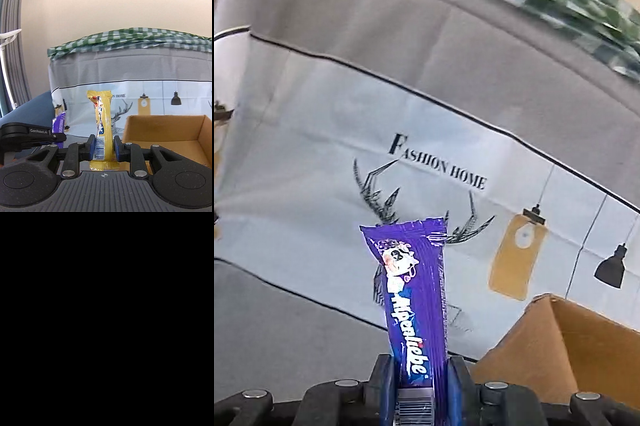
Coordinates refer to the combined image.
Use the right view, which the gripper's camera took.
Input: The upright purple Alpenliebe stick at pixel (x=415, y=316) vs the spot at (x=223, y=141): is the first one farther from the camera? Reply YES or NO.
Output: NO
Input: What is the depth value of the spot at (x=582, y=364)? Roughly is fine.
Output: 39 cm
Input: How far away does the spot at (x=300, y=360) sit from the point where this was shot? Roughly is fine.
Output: 33 cm
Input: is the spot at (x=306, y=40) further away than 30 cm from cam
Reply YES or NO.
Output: YES
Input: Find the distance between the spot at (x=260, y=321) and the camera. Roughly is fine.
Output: 34 cm
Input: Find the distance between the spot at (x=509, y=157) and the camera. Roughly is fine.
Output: 55 cm
